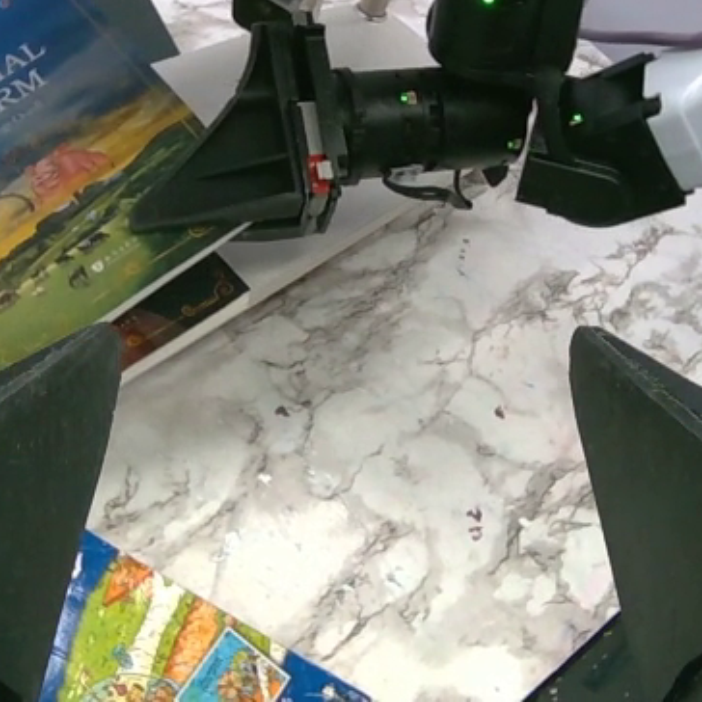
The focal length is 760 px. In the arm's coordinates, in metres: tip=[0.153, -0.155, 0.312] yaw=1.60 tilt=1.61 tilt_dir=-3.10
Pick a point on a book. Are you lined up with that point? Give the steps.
Book: pixel (49, 124)
Going straight down, the gripper lands at: (193, 677)
Gap right in the picture ≈ -0.118 m
Gap up in the picture ≈ 0.214 m
Picture right, in the arm's axes = (cos(yaw), sin(yaw)) = (cos(1.60), sin(1.60)) = (-0.029, 1.000)
Picture up, in the arm's axes = (-sin(yaw), cos(yaw)) = (-1.000, -0.029)
Move = gap right · picture right + gap up · picture up = -0.118 · (-0.029, 1.000) + 0.214 · (-1.000, -0.029) = (-0.211, -0.124) m
Target = tip + move = (0.153, -0.155) + (-0.211, -0.124) = (-0.058, -0.279) m
Distance to move = √((-0.211)² + (-0.124)²) = 0.245 m
Lined up (within 0.02 m)? 0.245 ≥ 0.02, so no
